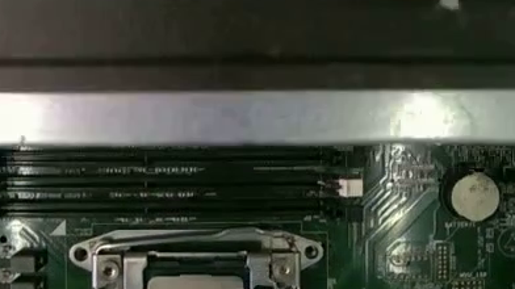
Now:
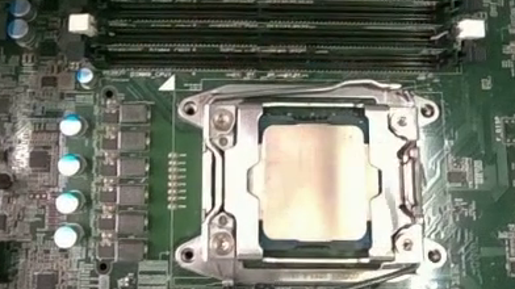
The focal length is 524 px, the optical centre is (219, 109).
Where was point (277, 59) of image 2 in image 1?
[164, 206]
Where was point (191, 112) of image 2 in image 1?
[81, 257]
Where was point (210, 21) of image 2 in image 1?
[99, 166]
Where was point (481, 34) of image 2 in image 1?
[359, 193]
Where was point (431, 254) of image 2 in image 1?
out of view
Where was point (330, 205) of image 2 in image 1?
out of view
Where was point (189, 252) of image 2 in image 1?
out of view
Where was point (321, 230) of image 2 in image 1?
out of view
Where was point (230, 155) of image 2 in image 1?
out of view
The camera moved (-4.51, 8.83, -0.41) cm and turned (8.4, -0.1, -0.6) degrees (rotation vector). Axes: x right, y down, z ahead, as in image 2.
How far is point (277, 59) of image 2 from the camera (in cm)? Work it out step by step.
Same point in image 1: (164, 206)
Lens distortion: small
Corrected for the turn = (164, 206) rotated by (-8.4, 0.1, 0.6) degrees = (161, 288)
Disparity in y = 288 - 59 = 229 px
Pixels from centre = 288 - 109 = 179 px
Depth = (focal length · move down - pixels from centre · move ahead) / disparity = (524 · 8.83 - 179 · (-0.41)) / 229 = (4626.92 - (-73.39)) / 229 = 4700.31 / 229 = 20.5 cm
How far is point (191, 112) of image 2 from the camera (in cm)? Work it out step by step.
Same point in image 1: (81, 257)
Lens distortion: small
Corrected for the turn = (81, 257) rotated by (-8.4, 0.1, 0.6) degrees = (72, 343)
Disparity in y = 343 - 112 = 231 px
Pixels from centre = 343 - 109 = 234 px
Depth = (focal length · move down - pixels from centre · move ahead) / disparity = (524 · 8.83 - 234 · (-0.41)) / 231 = (4626.92 - (-95.94)) / 231 = 4722.86 / 231 = 20.4 cm
